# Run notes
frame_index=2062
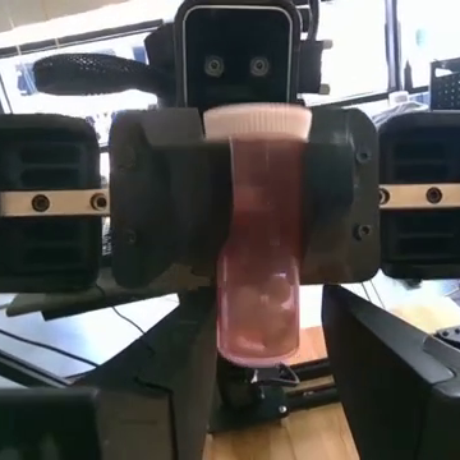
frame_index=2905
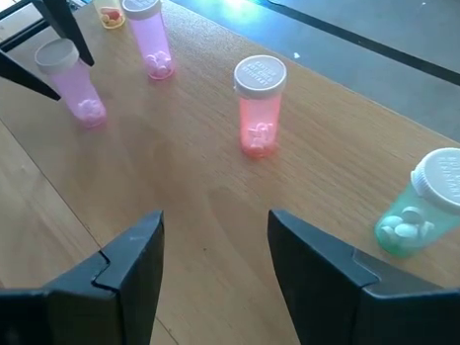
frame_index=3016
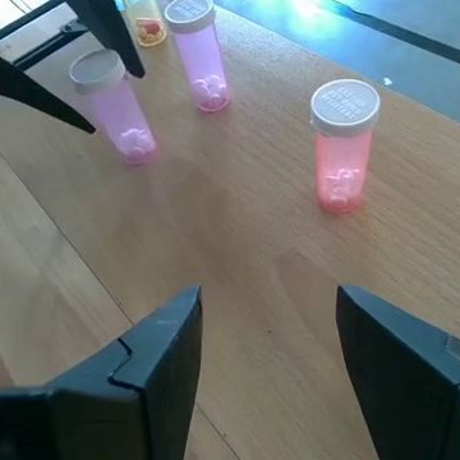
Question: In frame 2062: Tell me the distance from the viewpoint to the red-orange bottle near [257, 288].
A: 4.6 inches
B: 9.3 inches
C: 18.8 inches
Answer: A

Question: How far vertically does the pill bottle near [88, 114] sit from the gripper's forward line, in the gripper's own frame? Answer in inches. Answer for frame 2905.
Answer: 0.4 inches up

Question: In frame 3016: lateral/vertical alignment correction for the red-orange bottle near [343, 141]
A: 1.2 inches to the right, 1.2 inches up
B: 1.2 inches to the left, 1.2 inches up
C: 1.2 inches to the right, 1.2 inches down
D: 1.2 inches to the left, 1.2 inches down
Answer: A

